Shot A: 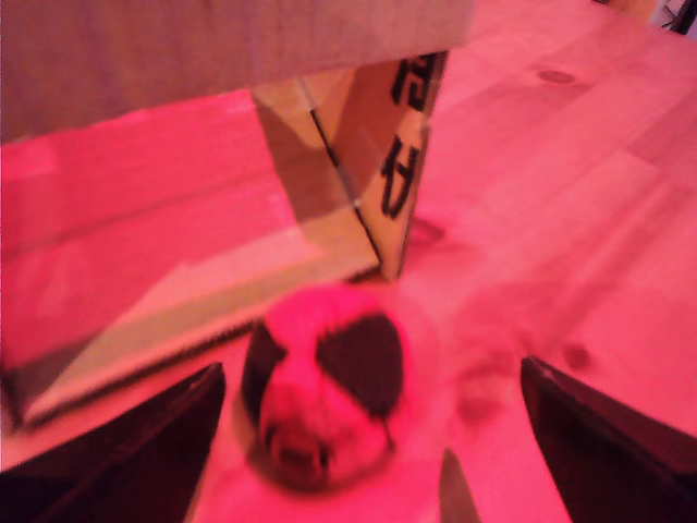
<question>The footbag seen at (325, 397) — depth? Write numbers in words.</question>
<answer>Fourteen centimetres.</answer>
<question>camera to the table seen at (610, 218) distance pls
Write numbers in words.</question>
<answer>Twenty-five centimetres.</answer>
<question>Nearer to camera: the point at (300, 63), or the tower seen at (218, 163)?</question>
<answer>The point at (300, 63).</answer>
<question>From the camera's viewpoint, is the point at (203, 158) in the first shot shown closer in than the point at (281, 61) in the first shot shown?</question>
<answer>No.</answer>
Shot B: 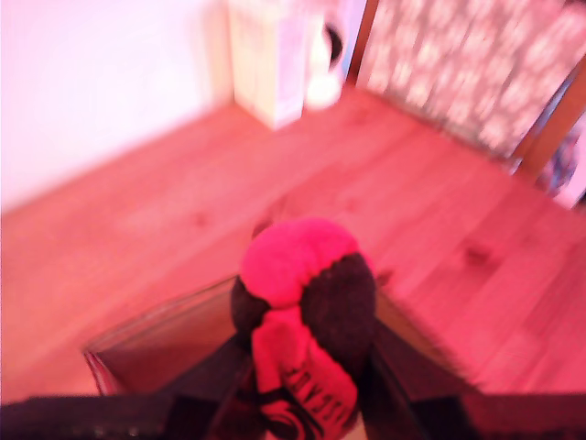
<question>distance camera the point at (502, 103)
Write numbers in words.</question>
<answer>Fifty-four centimetres.</answer>
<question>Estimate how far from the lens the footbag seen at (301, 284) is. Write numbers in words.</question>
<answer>Nine centimetres.</answer>
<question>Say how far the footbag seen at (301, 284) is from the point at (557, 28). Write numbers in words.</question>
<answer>Fifty-three centimetres.</answer>
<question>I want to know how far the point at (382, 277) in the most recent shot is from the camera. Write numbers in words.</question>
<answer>Forty centimetres.</answer>
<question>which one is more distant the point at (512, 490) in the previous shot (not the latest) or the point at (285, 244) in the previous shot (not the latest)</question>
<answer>The point at (285, 244) in the previous shot (not the latest).</answer>
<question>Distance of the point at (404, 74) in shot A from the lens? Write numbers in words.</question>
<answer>Sixteen centimetres.</answer>
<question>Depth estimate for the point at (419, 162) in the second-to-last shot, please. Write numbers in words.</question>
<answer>Seventeen centimetres.</answer>
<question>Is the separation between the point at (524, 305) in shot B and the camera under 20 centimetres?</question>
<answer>No.</answer>
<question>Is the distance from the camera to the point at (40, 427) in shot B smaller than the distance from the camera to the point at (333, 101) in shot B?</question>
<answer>Yes.</answer>
